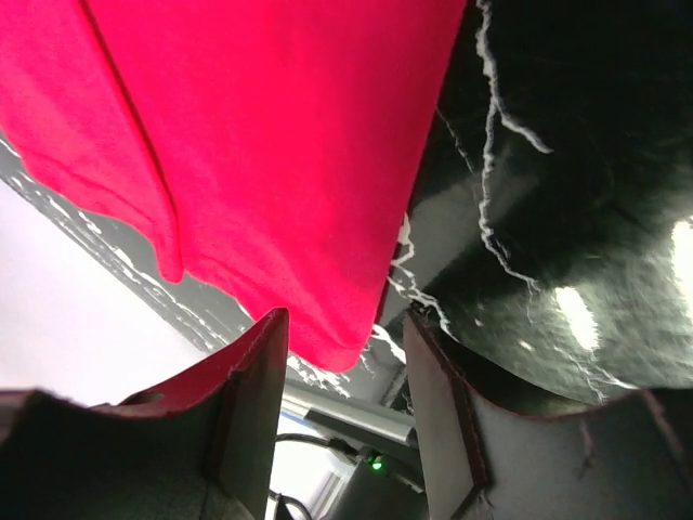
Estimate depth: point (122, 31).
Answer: 4.4 inches
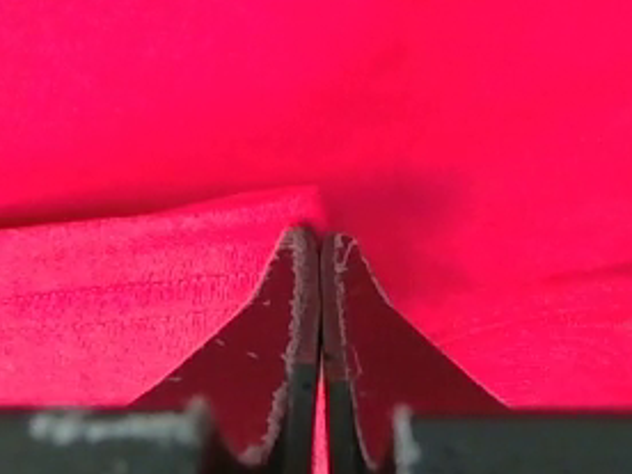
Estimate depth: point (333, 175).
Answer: 7.0 inches
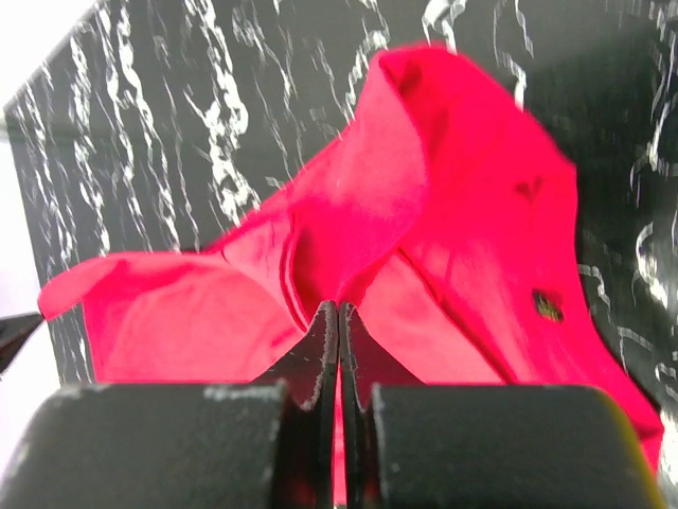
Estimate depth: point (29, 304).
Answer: 27.0 inches
